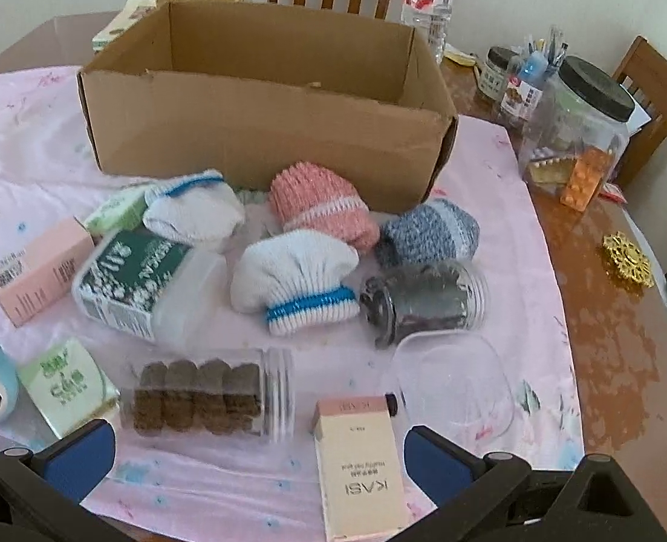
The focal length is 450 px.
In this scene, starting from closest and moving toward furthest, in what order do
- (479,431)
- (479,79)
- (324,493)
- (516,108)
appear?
(324,493)
(479,431)
(516,108)
(479,79)

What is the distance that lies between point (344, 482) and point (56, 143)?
1.375 feet

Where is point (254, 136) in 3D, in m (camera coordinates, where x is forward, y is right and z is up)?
(0.330, -0.057, 0.104)

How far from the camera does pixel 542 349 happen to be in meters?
0.324

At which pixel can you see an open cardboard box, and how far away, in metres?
(264, 114), 0.314 metres

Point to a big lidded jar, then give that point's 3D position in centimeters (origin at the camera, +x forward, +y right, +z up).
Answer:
(578, 118), at (39.5, 25.5, 16.0)

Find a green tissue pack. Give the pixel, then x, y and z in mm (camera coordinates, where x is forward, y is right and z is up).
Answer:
(67, 386), at (218, -151, -64)

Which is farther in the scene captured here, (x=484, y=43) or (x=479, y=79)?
(x=484, y=43)

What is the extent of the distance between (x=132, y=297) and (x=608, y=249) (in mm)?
455

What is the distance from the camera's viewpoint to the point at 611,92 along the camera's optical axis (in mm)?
377

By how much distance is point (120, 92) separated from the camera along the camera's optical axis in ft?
0.984

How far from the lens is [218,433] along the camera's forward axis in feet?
0.730

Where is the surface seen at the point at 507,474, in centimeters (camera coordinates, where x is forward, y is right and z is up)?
(8.2, 3.8, -4.0)

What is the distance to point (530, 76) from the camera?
49.7cm

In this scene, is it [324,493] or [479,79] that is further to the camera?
[479,79]

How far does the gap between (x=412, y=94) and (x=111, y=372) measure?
1.293 feet

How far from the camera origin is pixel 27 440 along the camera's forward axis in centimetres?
20.6

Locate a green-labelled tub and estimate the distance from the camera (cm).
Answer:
[136,283], 24.7 cm

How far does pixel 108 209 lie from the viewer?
0.300 metres

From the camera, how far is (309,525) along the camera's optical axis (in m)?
0.215

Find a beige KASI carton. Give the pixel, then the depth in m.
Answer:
[357,470], 0.217 m

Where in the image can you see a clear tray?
(452,386)

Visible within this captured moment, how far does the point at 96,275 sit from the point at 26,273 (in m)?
0.053
